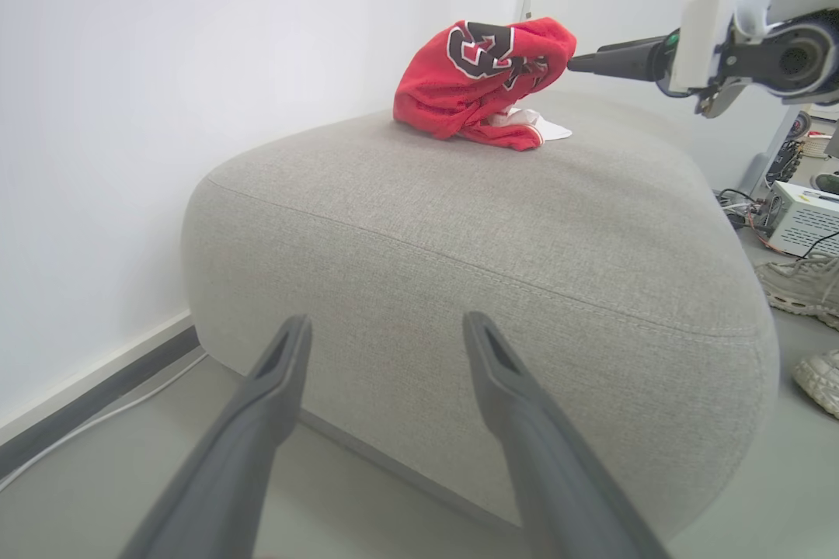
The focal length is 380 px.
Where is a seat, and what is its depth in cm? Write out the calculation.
Position in the image: (487, 233)
Opposite edges: (233, 158), (767, 414)
Span in the image = √((767 − 233)² + (414 − 158)²) = 592 px
Physical span ≈ 48.8 cm
Depth = focal length × physical span ÷ span in the image = 380 × 48.8 ÷ 592 = 31.3 cm
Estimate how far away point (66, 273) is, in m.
0.442
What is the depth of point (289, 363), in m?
0.085
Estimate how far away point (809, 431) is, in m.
0.545
